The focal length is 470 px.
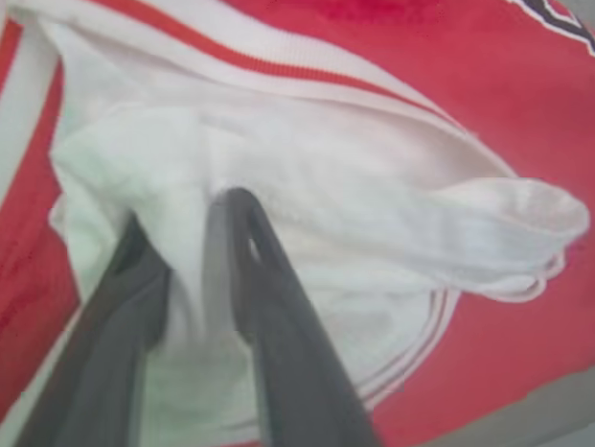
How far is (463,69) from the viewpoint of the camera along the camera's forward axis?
0.541 ft

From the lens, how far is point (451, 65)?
0.531 feet

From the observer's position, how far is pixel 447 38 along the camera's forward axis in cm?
16.1

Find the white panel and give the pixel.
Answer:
(296, 194)

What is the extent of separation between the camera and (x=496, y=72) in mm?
172

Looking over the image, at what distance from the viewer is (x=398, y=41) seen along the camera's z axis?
14.8 centimetres

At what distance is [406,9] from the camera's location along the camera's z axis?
149 mm

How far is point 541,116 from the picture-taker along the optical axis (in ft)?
0.620

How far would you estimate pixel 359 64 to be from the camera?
0.439ft
